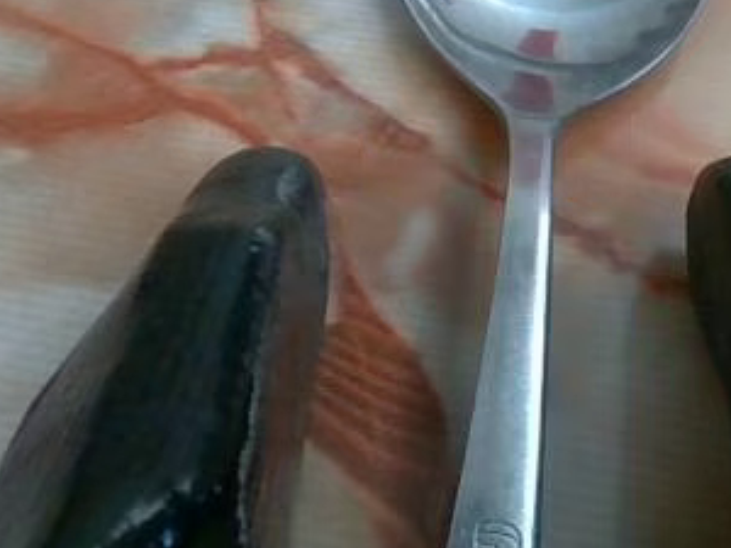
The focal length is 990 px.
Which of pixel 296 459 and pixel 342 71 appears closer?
pixel 296 459

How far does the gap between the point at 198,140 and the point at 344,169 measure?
1.7 centimetres

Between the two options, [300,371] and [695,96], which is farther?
[695,96]

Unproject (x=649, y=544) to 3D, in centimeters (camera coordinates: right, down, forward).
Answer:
(2.5, 2.4, 8.8)

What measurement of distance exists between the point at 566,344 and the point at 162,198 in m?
0.04

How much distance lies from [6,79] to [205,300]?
2.21 inches

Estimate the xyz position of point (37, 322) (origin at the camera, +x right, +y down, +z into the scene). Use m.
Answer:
(-0.033, 0.005, 0.097)

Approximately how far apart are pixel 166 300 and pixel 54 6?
62 mm

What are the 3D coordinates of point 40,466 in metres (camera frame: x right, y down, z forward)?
(-0.021, 0.012, 0.064)

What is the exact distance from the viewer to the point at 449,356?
97mm

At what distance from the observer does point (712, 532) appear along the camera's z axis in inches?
3.49

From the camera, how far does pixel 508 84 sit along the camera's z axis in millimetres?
110

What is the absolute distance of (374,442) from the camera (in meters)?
0.09

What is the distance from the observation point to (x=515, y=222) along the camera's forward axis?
0.329 feet

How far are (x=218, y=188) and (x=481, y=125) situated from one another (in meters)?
0.03

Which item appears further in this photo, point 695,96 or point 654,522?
point 695,96

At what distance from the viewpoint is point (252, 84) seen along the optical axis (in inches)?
4.47

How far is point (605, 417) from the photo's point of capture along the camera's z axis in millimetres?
94

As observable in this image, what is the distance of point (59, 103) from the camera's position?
0.11 m

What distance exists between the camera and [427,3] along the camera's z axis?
0.381 feet

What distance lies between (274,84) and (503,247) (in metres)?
0.03
